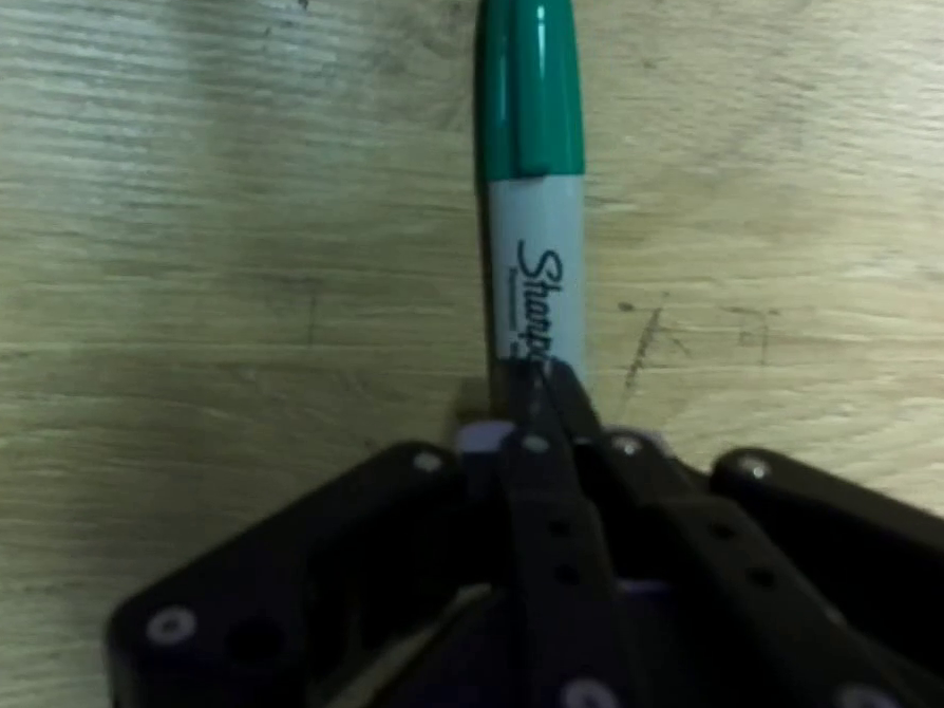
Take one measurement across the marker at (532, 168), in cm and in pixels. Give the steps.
Physical span ≈ 2.2 cm
Edge pixels: (482, 170), (582, 167)
Span in pixels = √((582 − 482)² + (170 − 167)²) = 100 px
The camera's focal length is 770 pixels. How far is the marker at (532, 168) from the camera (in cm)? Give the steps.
Distance from the camera = focal length × physical span / span in pixels = 770 × 2.2 / 100 = 16.9 cm
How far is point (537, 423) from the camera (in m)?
0.136
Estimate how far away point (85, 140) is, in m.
0.169
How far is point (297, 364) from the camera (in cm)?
18.3
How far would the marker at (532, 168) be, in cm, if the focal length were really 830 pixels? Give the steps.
Distance from the camera = focal length × physical span / span in pixels = 830 × 2.2 / 100 = 18.3 cm
